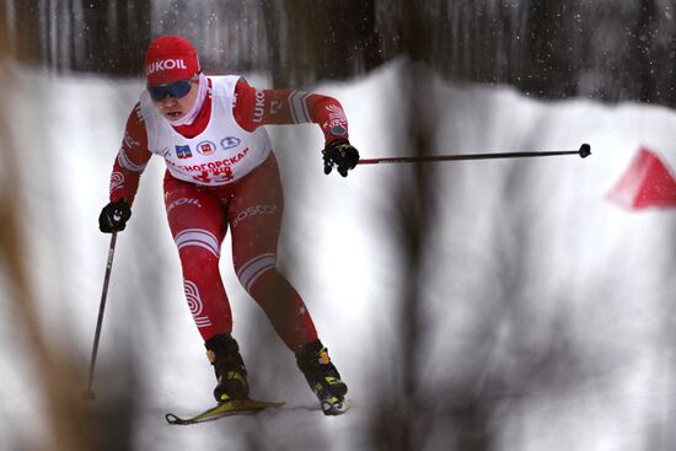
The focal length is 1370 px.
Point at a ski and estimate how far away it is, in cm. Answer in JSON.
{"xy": [224, 411], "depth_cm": 474.8}
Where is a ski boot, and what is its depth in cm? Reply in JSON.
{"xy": [322, 377], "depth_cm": 483.5}
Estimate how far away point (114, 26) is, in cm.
444.4
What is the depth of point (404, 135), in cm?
346.1
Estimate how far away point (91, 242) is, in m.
4.652
